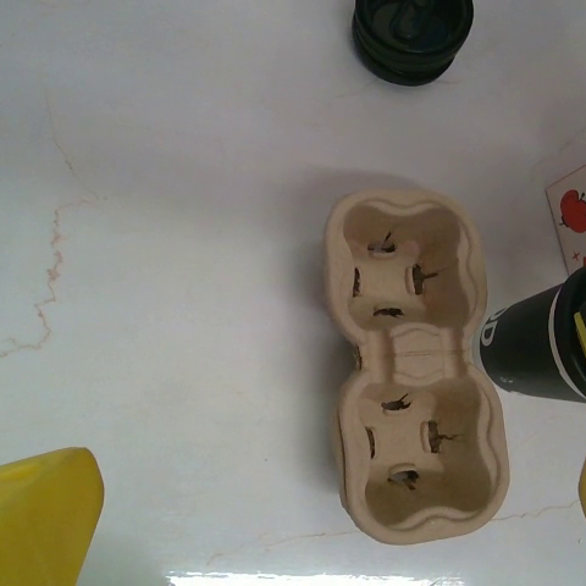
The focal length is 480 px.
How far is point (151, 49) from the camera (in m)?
0.335
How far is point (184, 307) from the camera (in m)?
0.307
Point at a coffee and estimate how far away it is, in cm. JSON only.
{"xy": [532, 348], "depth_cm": 30.1}
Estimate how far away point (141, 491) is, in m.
0.278
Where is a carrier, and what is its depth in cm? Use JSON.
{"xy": [410, 366], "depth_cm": 28.6}
